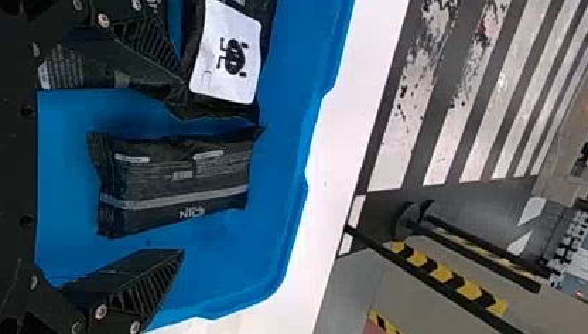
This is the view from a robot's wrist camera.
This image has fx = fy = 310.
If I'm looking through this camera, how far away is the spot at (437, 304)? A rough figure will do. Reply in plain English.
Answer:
The spot at (437, 304) lies at roughly 2.1 m from the camera.
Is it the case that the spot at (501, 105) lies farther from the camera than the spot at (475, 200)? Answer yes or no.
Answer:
No
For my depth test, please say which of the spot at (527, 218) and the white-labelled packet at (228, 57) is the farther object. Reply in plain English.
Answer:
Between the white-labelled packet at (228, 57) and the spot at (527, 218), the one that lies farther from the camera is the spot at (527, 218).
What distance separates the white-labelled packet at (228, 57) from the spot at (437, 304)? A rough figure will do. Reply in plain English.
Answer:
The 3D distance between the white-labelled packet at (228, 57) and the spot at (437, 304) comes to 2.4 m.
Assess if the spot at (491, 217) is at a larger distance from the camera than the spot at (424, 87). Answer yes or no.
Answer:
Yes
